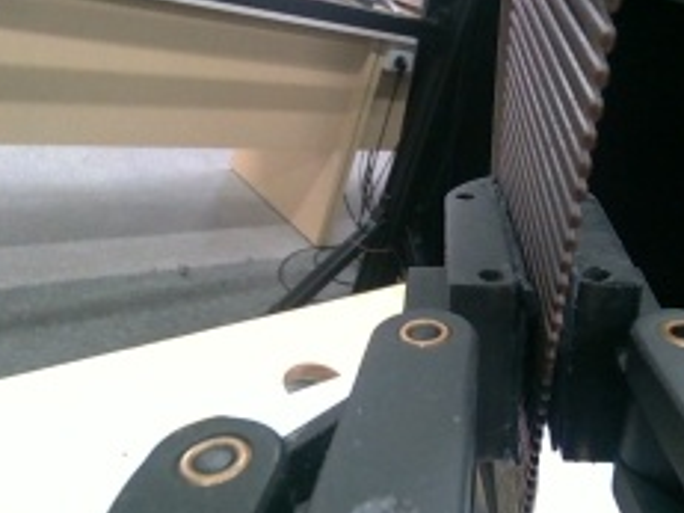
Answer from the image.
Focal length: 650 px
Is the dark comb at 555,93 less than 20 centimeters away from where the picture was taken? yes
Is the spot at 658,378 less than 9 centimeters away from where the picture was taken? yes
Is the spot at 436,203 less than 77 centimeters away from where the picture was taken? no
